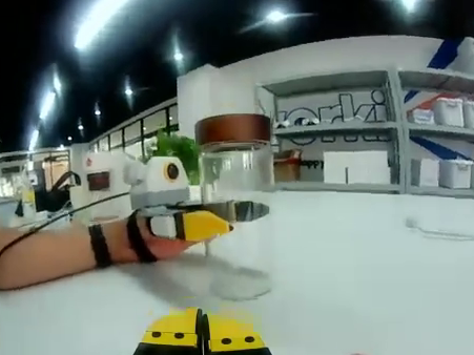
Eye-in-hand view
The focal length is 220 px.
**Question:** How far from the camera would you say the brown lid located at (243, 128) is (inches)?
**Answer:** I'd estimate 7.2 in.

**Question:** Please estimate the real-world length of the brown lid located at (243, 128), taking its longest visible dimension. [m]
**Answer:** Maybe 0.071 m.

